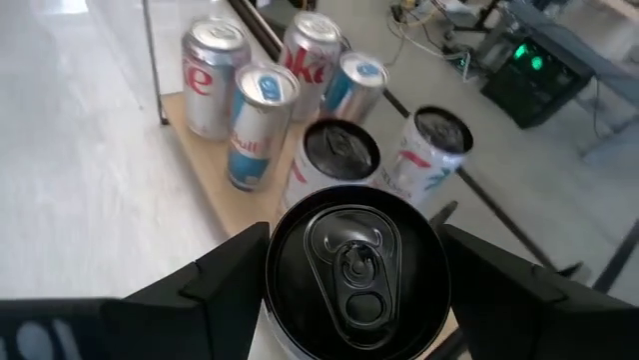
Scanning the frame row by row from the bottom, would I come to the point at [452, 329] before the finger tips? yes
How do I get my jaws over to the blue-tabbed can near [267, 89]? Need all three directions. left 5.7 cm, then up 3.4 cm, then forward 17.6 cm
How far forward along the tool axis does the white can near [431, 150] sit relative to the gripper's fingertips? 14.9 cm
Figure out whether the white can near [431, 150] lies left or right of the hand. right
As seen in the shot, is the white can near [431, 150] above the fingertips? yes
